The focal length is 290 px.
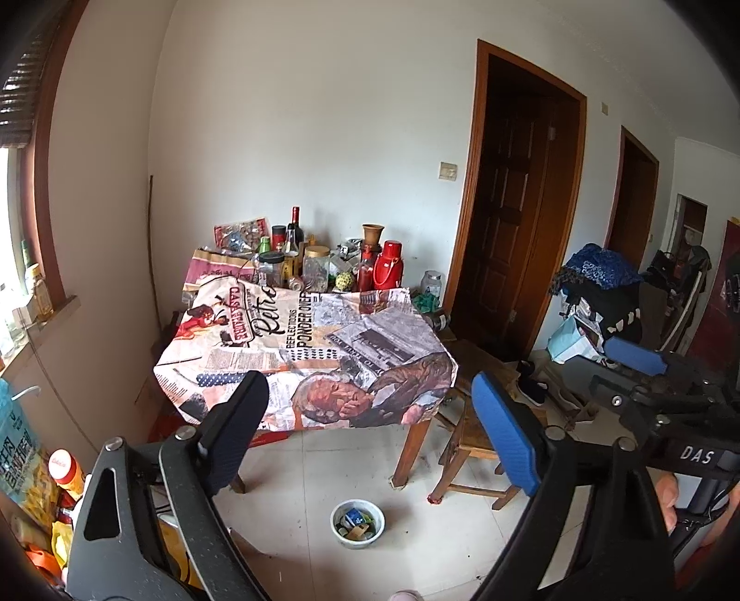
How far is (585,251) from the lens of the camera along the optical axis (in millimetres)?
1515

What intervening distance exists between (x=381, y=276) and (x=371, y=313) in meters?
0.162

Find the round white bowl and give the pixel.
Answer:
(357, 524)

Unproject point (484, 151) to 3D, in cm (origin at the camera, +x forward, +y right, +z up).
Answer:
(196.4, 93.3, 119.9)

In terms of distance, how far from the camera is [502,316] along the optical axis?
2089 mm

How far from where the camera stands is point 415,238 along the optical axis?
1340 millimetres

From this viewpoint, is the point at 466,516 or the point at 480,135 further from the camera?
the point at 480,135

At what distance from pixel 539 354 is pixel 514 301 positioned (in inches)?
17.58

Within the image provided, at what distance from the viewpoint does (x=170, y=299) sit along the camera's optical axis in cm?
117.8

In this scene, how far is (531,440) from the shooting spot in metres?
0.075

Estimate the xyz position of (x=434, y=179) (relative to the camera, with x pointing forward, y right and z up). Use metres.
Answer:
(1.223, 0.301, 0.559)

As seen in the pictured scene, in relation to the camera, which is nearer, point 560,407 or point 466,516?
point 466,516

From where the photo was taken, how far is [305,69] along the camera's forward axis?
884 millimetres

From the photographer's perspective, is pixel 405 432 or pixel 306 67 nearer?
pixel 306 67

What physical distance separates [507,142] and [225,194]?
6.418ft

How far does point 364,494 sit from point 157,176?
1.656 m

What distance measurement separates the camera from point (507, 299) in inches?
79.81

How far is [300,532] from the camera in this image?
78.2 cm
